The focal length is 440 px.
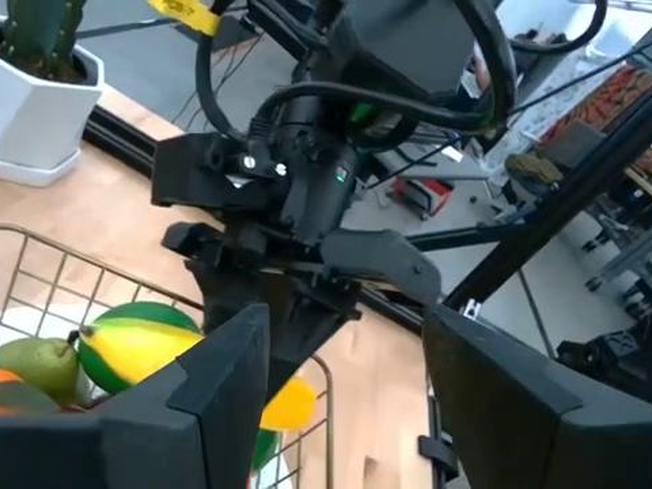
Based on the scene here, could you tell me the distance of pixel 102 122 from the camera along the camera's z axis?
647mm

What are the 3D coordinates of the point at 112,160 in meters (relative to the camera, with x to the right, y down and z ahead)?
(-0.306, -0.119, 0.612)

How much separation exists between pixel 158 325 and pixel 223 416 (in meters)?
0.246

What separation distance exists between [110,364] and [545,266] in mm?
4405

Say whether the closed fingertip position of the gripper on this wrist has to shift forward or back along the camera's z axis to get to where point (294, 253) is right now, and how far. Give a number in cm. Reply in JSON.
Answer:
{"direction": "forward", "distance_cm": 11.6}

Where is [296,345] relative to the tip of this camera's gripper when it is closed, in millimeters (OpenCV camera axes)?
(-20, 32, 117)

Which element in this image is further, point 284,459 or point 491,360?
point 284,459

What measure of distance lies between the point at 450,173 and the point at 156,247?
960 millimetres

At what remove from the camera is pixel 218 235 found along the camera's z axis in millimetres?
267

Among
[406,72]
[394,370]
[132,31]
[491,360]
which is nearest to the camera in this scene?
[491,360]

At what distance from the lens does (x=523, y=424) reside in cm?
6.5

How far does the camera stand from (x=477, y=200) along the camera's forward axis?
440.8 centimetres

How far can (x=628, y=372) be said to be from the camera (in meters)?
0.664

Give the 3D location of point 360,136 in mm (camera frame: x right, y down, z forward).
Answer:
(19, -59, 243)

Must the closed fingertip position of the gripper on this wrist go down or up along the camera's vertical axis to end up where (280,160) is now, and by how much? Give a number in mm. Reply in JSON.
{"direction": "up", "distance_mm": 63}

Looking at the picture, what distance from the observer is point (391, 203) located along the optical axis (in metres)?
3.241

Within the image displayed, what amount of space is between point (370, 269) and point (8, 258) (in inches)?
16.02

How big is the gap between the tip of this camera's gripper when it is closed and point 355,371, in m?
0.485

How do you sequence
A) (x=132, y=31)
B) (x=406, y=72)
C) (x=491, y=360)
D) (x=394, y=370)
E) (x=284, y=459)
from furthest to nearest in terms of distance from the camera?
(x=132, y=31) > (x=394, y=370) > (x=284, y=459) > (x=406, y=72) > (x=491, y=360)

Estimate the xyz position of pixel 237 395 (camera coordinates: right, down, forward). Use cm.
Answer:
(-1.5, 2.6, 7.5)

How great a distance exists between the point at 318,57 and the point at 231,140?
0.064m

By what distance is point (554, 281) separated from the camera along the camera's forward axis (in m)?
3.935

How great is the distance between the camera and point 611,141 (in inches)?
21.12

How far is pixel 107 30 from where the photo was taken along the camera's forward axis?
117.41 inches

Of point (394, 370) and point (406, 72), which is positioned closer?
point (406, 72)

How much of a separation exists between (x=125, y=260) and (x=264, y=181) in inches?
13.80

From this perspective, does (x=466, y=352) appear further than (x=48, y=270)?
No
